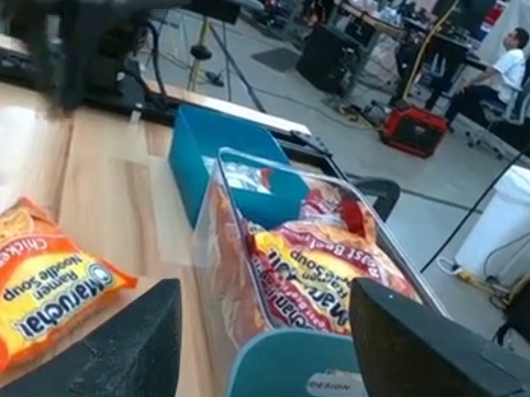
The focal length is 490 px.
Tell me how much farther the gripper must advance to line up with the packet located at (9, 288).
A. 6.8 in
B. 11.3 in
A
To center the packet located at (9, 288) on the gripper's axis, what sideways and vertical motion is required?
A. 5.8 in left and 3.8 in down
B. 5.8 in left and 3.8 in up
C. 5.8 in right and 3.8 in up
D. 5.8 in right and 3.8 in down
A
